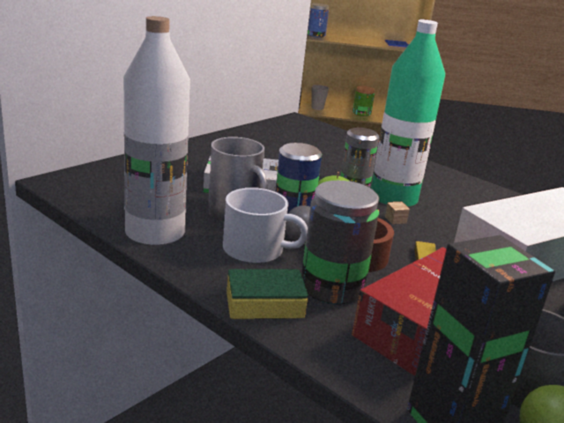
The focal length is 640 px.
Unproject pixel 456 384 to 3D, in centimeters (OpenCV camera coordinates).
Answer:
(16.2, 16.0, 58.7)

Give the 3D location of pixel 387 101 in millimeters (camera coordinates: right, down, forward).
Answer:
(179, -186, 1078)

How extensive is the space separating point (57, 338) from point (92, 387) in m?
0.184

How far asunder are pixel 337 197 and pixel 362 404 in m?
0.247

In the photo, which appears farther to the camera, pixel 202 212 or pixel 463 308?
pixel 202 212

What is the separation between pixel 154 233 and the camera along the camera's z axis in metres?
0.911

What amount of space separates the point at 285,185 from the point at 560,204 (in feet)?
1.414

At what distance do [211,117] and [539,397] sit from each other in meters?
0.921

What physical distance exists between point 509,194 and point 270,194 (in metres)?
0.535

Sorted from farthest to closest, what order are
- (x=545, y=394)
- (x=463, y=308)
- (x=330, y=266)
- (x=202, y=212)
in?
(x=202, y=212) → (x=330, y=266) → (x=545, y=394) → (x=463, y=308)

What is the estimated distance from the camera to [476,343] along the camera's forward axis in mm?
557

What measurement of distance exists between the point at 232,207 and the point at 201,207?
17.2 centimetres

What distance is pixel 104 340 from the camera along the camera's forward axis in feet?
4.457

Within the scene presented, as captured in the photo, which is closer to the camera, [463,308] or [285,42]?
[463,308]

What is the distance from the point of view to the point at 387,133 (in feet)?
3.554

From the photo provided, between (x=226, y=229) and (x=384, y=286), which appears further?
(x=226, y=229)

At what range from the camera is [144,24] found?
114.2 centimetres

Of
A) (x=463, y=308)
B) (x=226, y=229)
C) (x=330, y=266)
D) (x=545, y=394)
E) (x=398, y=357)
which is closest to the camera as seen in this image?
(x=463, y=308)

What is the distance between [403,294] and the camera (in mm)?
741

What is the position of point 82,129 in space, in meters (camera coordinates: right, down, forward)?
(-0.354, -0.144, 1.125)

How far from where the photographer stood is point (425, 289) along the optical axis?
2.480 ft

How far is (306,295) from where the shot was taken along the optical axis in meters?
0.776

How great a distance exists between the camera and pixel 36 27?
99.4cm
